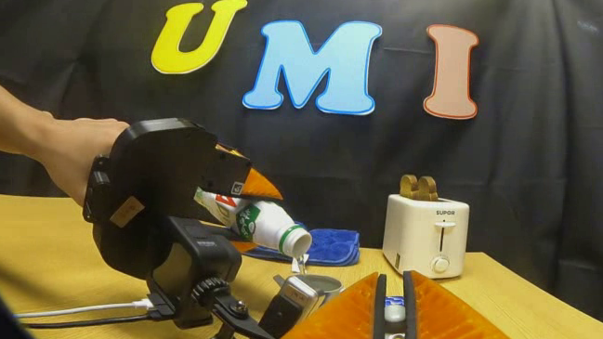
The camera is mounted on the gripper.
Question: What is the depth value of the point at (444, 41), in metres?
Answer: Approximately 0.662 m

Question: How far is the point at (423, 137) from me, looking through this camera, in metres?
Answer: Approximately 0.685 m

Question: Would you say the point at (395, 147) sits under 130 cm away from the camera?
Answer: Yes

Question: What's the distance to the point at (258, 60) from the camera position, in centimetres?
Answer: Approximately 78.4 cm

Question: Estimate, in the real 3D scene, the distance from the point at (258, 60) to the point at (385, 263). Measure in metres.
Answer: Approximately 0.675 m

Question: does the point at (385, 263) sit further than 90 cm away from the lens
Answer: No

